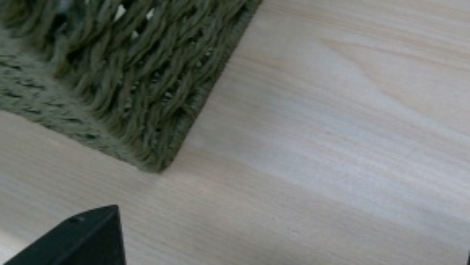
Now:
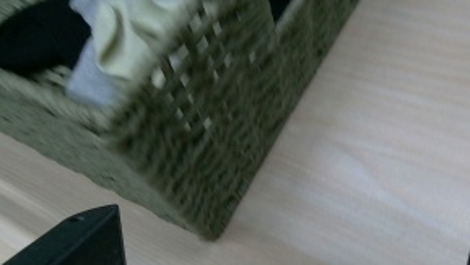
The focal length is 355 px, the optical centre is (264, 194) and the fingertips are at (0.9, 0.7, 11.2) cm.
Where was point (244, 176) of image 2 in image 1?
[199, 85]
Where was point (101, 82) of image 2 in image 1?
out of view
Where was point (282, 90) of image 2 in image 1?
out of view
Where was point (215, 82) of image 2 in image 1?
out of view
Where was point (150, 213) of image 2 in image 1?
[74, 144]
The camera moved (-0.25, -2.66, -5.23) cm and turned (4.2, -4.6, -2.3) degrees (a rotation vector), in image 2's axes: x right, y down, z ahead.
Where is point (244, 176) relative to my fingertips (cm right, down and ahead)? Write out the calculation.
In image 1: (199, 85)
Lens distortion: small
With the camera's turn undone = (199, 85) rotated by (-4.2, 4.6, 2.3) degrees = (233, 112)
Shift in y = 112 - 176 = -64 px
Pixels from centre = 112 - 194 = -82 px
Depth = (focal length · move down - pixels from centre · move ahead) / shift = (355 · (-2.66) - (-82) · (-5.23)) / (-64) = (-944.3 - 428.86) / (-64) = -1373.16 / (-64) = 21.5 cm
Right of the camera = (x - centre x) · depth / focal length = (244 - 264) · 21.5 / 355 = -1.2 cm
Down from the camera = (y - centre y) · depth / focal length = (176 - 194) · 21.5 / 355 = -1.1 cm
From the fingertips = (right, down, depth) - fingertips = (-1.2, -1.1, 21.5) - (0.9, 0.7, 11.2) = (-2.1, -1.8, 10.3) cm
Between the fingers? no
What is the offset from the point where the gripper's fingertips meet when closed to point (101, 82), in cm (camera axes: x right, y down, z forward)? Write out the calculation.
In image 1: out of view, so can't triangulate
Depth by eye ≈ 23.4 cm
Right of the camera = (x - centre x) · depth / focal length = (101 - 264) · 23.4 / 355 = -10.7 cm
Down from the camera = (y - centre y) · depth / focal length = (82 - 194) · 23.4 / 355 = -7.4 cm
From the fingertips = (right, down, depth) - fingertips = (-10.7, -7.4, 23.4) - (0.9, 0.7, 11.2) = (-11.6, -8.1, 12.2) cm
Between the fingers? no
